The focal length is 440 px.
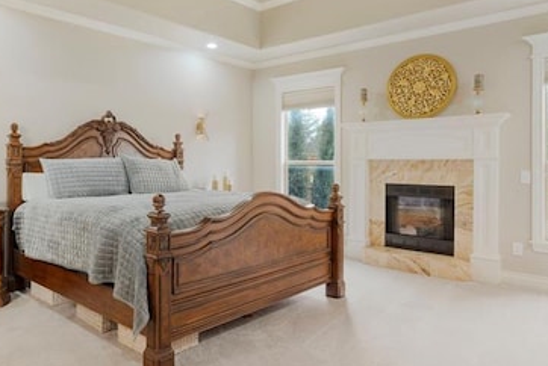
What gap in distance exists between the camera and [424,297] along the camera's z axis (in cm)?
401

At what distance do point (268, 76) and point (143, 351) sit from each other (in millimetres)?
4533

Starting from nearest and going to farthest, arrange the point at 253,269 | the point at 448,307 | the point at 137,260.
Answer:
1. the point at 137,260
2. the point at 253,269
3. the point at 448,307

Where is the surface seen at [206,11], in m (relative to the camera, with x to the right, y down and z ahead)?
(-0.77, -1.94, 4.82)

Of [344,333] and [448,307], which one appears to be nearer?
[344,333]

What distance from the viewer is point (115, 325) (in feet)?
9.83

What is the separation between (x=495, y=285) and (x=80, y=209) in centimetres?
383

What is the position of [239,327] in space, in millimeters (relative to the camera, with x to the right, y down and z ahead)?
(-255, 1012, 3120)

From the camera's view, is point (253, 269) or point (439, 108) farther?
point (439, 108)

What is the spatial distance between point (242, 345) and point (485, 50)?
368cm

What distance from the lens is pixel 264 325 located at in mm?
3159

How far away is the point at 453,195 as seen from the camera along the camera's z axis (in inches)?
191

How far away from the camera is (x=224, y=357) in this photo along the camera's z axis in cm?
263

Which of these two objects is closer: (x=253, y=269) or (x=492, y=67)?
(x=253, y=269)

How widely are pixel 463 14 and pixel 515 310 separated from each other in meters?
2.73

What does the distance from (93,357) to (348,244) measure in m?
3.56

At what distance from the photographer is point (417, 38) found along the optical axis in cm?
494

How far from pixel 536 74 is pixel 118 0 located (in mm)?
3900

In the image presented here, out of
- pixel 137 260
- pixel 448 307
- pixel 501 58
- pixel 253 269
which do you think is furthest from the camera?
pixel 501 58

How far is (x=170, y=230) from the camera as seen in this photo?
2.44 metres

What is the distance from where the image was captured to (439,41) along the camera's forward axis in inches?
189

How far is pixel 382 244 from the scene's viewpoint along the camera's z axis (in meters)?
5.28

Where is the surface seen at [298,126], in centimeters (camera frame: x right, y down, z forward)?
(31, -79, 612)
